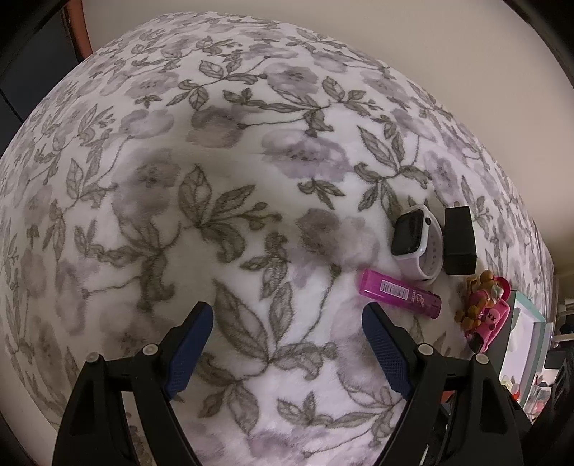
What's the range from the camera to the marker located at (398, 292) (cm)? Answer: 14.3 cm
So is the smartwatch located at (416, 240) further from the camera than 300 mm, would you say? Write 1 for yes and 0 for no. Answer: 0
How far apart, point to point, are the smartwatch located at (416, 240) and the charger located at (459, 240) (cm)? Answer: 4.9 cm
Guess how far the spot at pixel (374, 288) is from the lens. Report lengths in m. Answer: 0.142 m
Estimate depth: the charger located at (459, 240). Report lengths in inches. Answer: 5.5 in
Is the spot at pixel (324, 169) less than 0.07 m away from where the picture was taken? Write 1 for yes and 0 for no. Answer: 0
